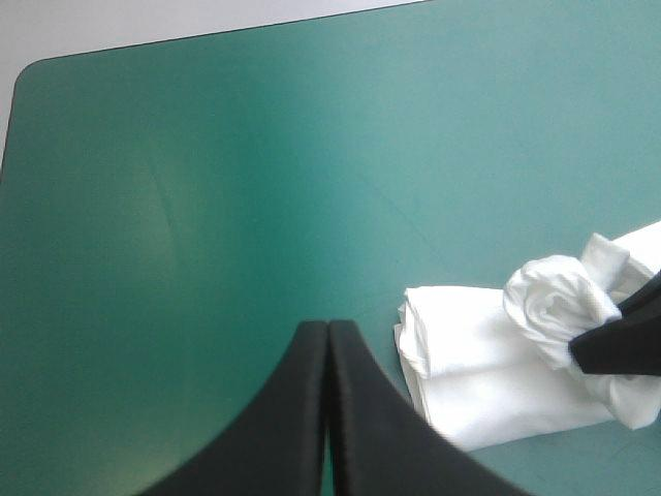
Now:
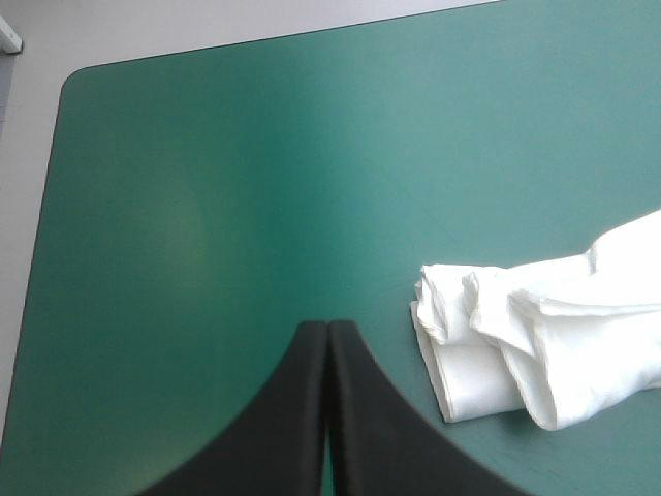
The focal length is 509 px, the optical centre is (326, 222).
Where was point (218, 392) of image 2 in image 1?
[187, 423]
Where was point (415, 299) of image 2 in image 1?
[399, 322]
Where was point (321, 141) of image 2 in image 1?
[299, 144]
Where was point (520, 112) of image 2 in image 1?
[512, 115]
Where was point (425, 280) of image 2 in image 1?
[408, 305]
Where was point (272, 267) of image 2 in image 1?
[245, 285]
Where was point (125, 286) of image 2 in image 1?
[86, 305]
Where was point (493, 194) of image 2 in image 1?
[482, 207]
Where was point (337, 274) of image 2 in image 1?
[315, 293]
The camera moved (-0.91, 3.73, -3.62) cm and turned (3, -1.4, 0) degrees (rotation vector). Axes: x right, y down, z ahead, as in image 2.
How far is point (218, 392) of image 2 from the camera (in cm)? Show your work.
In image 1: (187, 423)
Lens distortion: small
With the camera's turn undone = (187, 423) rotated by (-3, 1.4, 0) degrees = (197, 453)
Shift in y = 453 - 392 = 61 px
Pixels from centre = 453 - 222 = 231 px
Depth = (focal length × move down - pixels from centre × move ahead) / shift = (509 × 3.73 - 231 × (-3.62)) / 61 = (1898.57 - (-836.22)) / 61 = 2734.79 / 61 = 44.8 cm
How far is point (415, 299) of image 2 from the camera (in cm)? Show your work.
In image 1: (399, 322)
Lens distortion: small
With the camera's turn undone = (399, 322) rotated by (-3, 1.4, 0) degrees = (413, 350)
Shift in y = 350 - 299 = 51 px
Pixels from centre = 350 - 222 = 128 px
Depth = (focal length × move down - pixels from centre × move ahead) / shift = (509 × 3.73 - 128 × (-3.62)) / 51 = (1898.57 - (-463.36)) / 51 = 2361.93 / 51 = 46.3 cm
